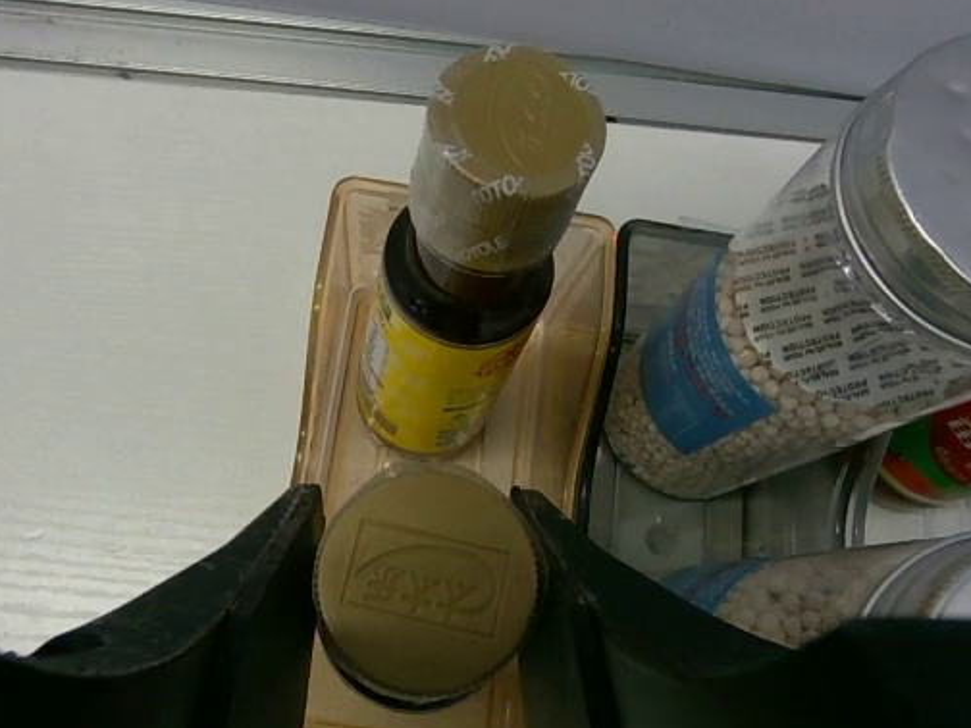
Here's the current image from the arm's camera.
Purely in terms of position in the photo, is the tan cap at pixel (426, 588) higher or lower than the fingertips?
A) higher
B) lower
B)
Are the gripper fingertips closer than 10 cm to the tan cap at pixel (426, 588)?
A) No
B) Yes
B)
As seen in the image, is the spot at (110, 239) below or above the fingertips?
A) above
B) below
A)
